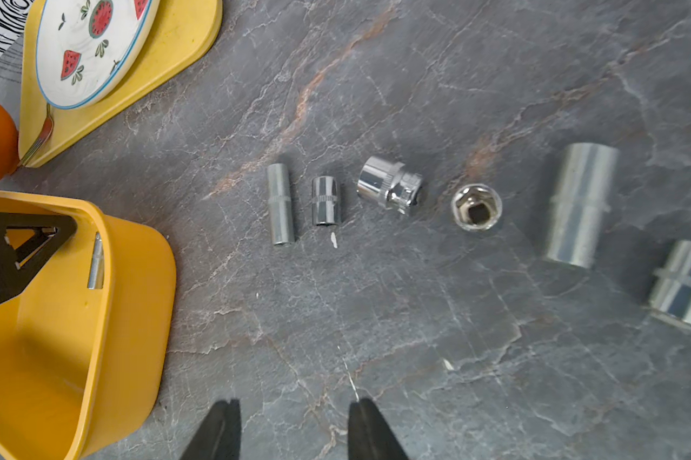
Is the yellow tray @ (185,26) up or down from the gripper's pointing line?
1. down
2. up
2
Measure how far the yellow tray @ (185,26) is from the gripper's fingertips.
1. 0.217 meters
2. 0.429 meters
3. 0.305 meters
3
